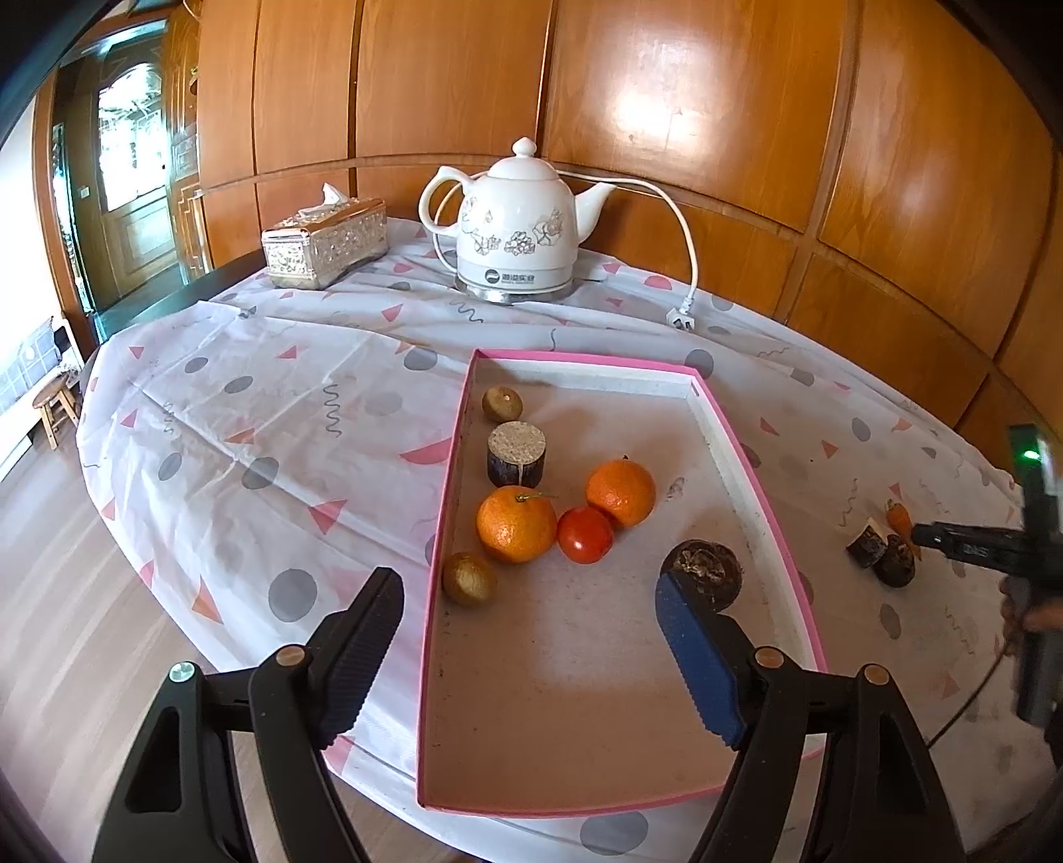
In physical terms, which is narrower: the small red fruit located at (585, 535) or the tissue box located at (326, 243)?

the small red fruit

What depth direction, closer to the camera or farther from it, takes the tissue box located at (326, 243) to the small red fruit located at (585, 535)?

closer

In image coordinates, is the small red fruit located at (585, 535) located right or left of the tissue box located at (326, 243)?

right

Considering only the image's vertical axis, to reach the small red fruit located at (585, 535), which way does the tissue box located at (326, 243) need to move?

down

